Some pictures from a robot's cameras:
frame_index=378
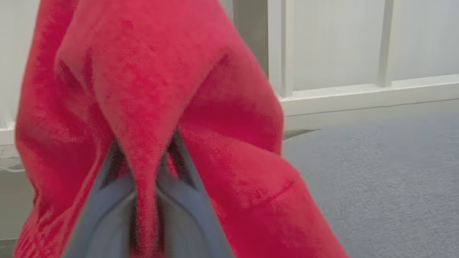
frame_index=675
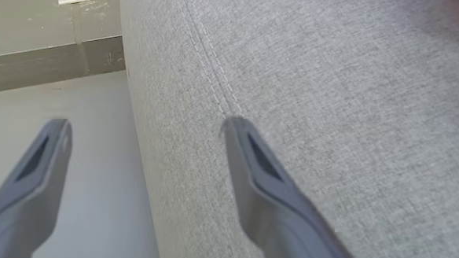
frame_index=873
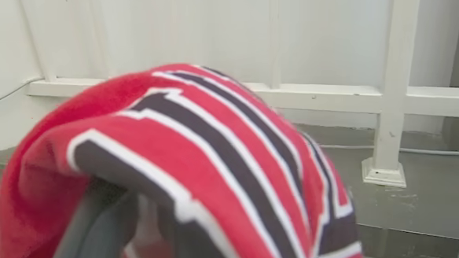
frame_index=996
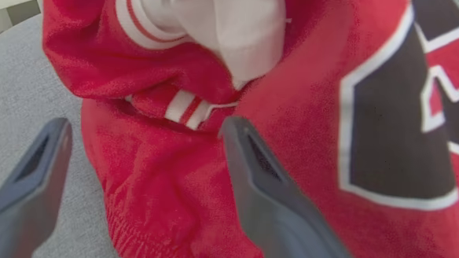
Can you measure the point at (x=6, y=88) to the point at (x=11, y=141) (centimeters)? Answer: Straight line: 5 centimeters.
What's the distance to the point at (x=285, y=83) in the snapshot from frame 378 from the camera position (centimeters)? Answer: Roughly 79 centimeters.
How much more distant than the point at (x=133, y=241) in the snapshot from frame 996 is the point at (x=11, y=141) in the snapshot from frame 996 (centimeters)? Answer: By about 5 centimeters.
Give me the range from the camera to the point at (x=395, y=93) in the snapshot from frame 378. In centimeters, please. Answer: Close to 82 centimeters.
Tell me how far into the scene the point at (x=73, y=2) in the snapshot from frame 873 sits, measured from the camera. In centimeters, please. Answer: I'd estimate 93 centimeters.
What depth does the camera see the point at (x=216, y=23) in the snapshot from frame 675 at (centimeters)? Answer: I'd say 21 centimeters.
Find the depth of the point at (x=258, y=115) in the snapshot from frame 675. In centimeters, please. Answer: Roughly 17 centimeters.
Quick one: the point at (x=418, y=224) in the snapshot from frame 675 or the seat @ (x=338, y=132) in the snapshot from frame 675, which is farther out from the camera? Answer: That's the seat @ (x=338, y=132) in the snapshot from frame 675.
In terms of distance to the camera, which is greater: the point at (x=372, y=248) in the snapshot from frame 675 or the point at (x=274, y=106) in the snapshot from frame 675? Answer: The point at (x=274, y=106) in the snapshot from frame 675 sits farther back.
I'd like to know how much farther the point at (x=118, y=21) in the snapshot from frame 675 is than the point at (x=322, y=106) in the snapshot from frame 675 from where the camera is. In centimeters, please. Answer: That's about 43 centimeters.
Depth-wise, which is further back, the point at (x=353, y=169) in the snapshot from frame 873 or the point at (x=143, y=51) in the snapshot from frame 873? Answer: The farther one is the point at (x=143, y=51) in the snapshot from frame 873.
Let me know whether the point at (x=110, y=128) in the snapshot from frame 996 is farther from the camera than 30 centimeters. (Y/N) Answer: N
